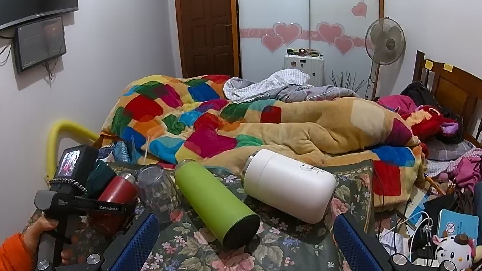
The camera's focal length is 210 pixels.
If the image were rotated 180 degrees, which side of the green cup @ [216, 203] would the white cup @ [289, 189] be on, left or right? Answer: Left
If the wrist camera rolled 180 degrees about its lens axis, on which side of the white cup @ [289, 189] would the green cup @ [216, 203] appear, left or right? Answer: Right
